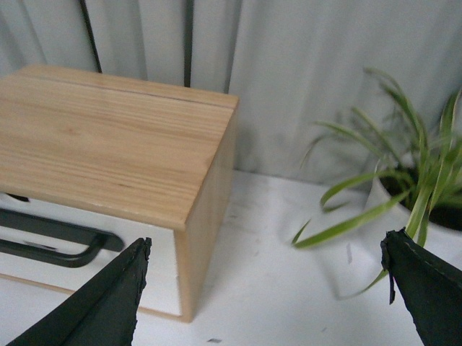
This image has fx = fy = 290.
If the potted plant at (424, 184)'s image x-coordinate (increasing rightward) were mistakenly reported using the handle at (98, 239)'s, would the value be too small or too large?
too small

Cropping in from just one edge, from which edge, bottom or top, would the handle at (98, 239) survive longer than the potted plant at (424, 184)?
top

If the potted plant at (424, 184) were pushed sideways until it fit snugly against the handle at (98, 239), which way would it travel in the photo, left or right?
left

